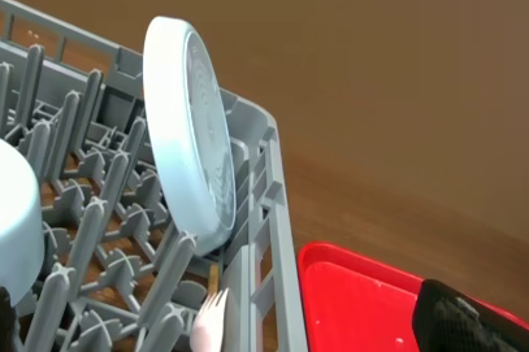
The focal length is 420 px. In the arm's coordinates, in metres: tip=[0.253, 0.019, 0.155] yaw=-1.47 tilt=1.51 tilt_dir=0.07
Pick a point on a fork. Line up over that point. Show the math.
Fork: pixel (209, 327)
Going straight down, the gripper lands: below the image
Offset right in the image ≈ 0.056 m
Offset up in the image ≈ 0.103 m
Image right, in the arm's axes = (cos(yaw), sin(yaw)) = (cos(-1.47), sin(-1.47)) = (0.101, -0.995)
Image up, in the arm's axes = (-sin(yaw), cos(yaw)) = (0.995, 0.101)
Move = offset right × image right + offset up × image up = 0.056 × (0.101, -0.995) + 0.103 × (0.995, 0.101) = (0.108, -0.045) m
New position = tip + move = (0.253, 0.019) + (0.108, -0.045) = (0.361, -0.026) m
Distance to move = √(0.108² + (-0.045)²) = 0.117 m
Lined up already (within 0.02 m)? 0.117 ≥ 0.02, so no
